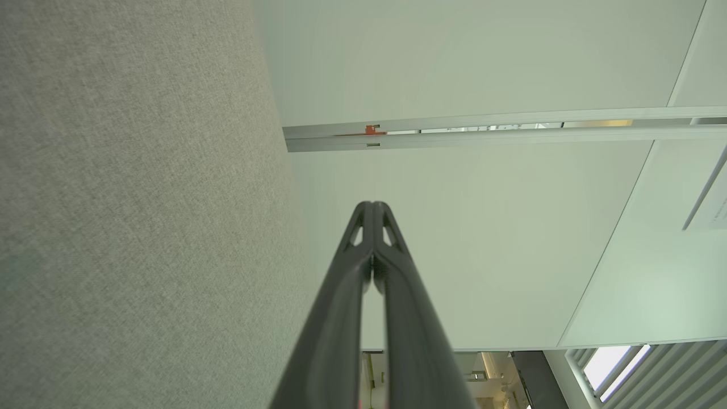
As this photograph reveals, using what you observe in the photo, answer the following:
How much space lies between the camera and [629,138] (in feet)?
2.35

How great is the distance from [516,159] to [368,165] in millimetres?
405

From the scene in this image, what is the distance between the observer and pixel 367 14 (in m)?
0.59

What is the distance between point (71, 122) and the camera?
0.13m

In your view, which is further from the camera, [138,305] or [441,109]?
[441,109]

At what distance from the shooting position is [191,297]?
0.20m

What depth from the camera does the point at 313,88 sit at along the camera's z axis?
0.68 meters

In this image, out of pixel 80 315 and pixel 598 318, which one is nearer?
pixel 80 315

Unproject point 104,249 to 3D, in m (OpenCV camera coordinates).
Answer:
(-0.137, 0.029, 0.141)

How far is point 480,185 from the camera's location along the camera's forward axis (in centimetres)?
79.3

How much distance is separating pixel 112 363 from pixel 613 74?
96.3cm

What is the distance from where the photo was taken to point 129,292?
154 mm

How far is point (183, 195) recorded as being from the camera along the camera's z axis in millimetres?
196

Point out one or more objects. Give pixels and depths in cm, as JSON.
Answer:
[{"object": "pale wall panel", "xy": [483, 238], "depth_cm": 88.6}]

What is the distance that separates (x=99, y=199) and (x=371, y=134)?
63.1 centimetres

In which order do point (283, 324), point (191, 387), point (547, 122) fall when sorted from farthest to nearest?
point (547, 122), point (283, 324), point (191, 387)

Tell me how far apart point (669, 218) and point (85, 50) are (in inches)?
52.46

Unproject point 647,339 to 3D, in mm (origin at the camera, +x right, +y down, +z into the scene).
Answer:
(1237, 636, 1126)
